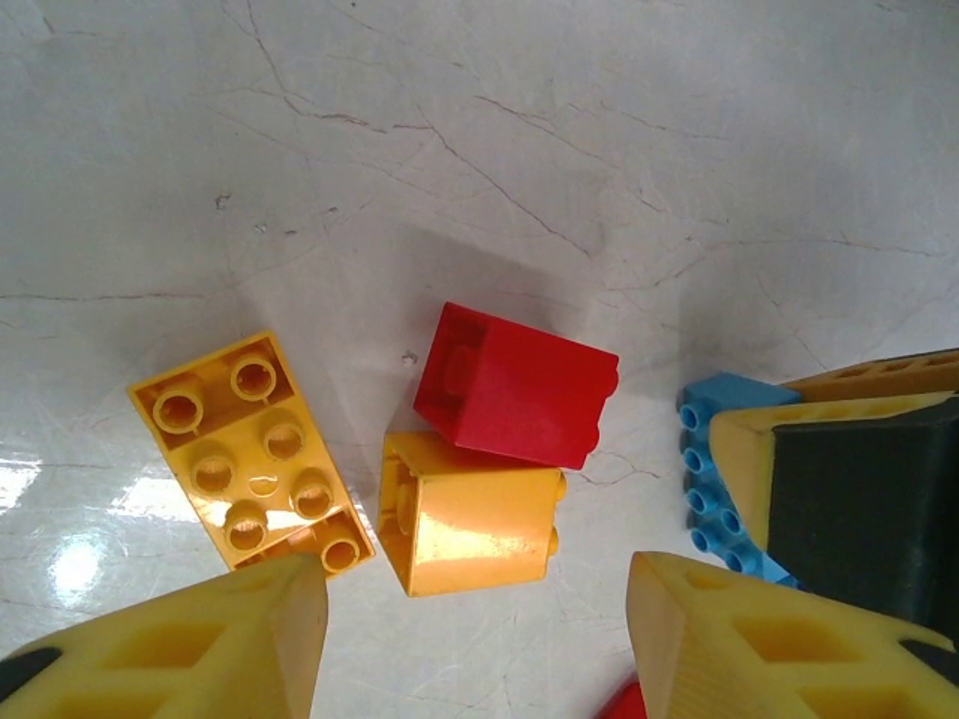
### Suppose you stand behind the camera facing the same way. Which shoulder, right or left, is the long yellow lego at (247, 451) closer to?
left

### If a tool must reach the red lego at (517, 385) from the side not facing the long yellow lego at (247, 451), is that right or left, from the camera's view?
right

